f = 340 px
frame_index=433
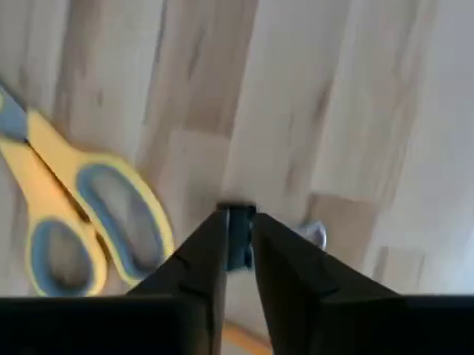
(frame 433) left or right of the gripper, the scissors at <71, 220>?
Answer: left
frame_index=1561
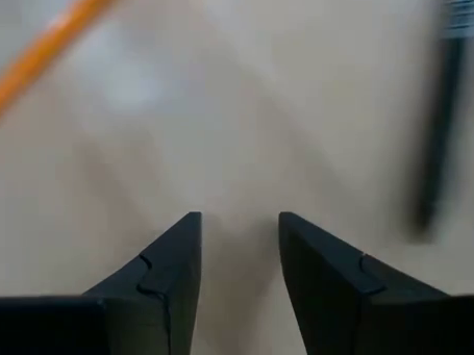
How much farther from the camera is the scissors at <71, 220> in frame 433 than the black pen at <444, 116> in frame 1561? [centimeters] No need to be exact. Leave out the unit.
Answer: 6
